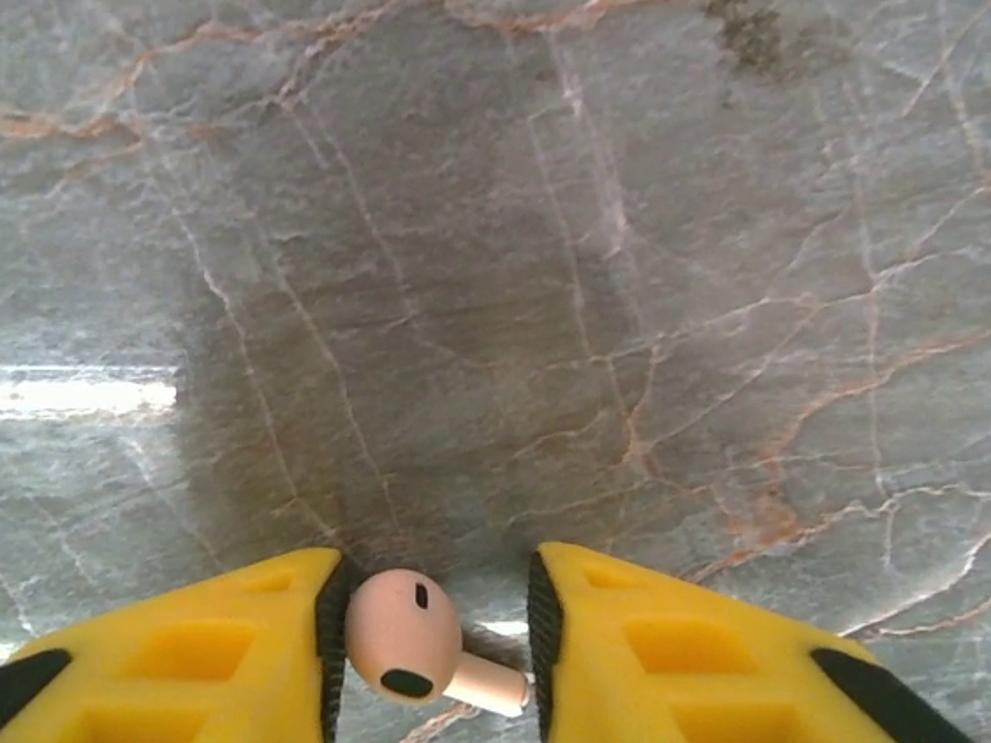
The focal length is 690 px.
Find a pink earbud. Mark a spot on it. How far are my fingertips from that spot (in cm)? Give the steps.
Where the fingertips would meet: pixel (439, 573), depth ~ 9.3 cm
Pink earbud: pixel (400, 634), depth ~ 8.4 cm
Ahead = object depth - fingertip depth = 8.4 - 9.3 = -0.9 cm
Right of the fingertips ~ -0.5 cm
Down from the fingertips ~ 0.4 cm
Distance = sqrt(ahead**2 + right**2 + down**2) = sqrt((-0.9)**2 + (-0.5)**2 + 0.4**2) = 1.1 cm
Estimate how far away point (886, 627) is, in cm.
10.2
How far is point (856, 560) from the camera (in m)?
0.10
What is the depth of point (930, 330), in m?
0.08
